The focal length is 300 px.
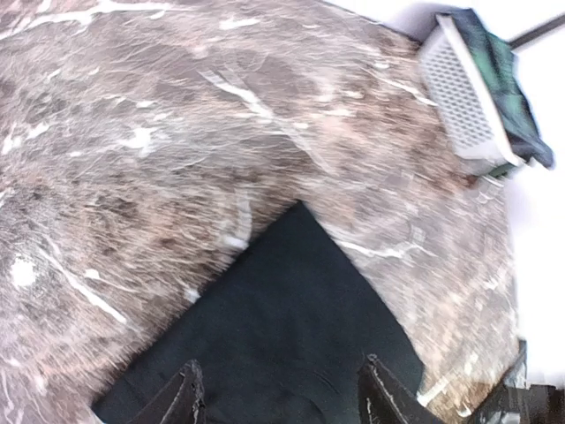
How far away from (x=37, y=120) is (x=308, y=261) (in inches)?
10.62

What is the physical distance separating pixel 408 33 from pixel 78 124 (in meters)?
0.590

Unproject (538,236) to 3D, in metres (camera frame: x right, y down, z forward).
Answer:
(0.624, 0.055, 0.527)

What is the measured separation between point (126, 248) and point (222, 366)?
0.119 meters

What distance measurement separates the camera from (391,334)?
0.310 metres

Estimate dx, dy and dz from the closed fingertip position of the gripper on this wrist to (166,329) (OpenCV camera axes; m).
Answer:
(-0.085, 0.034, 0.117)

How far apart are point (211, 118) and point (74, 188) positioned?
0.133 metres

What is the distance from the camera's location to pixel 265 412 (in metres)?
0.226

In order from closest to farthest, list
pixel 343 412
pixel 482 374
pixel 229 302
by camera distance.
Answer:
pixel 229 302 → pixel 343 412 → pixel 482 374

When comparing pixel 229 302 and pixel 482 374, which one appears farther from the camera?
pixel 482 374

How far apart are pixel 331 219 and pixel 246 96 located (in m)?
0.148

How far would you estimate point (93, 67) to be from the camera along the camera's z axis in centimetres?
21.4

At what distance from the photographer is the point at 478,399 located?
0.396m

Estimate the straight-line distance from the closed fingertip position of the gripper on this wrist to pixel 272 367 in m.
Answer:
0.166

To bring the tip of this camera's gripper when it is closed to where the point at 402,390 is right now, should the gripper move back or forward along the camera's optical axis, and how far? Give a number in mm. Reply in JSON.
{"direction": "back", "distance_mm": 25}

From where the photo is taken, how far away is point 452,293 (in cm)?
38.6

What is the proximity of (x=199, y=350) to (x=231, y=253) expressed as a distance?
0.272 ft

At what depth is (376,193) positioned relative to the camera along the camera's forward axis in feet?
1.114

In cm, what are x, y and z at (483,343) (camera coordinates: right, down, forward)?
(37.4, 23.3, 41.9)

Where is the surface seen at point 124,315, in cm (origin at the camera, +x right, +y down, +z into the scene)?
(-11.1, 7.6, 19.7)

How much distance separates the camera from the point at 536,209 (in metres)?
0.528

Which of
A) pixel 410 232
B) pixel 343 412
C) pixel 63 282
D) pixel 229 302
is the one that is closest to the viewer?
pixel 63 282

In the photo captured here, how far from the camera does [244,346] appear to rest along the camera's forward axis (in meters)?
0.232

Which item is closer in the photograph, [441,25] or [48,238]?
[48,238]

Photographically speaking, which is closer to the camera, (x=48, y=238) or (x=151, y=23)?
(x=48, y=238)

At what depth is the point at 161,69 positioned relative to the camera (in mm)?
245

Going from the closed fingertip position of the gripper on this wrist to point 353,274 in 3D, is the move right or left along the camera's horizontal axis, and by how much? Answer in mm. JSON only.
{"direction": "right", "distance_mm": 78}
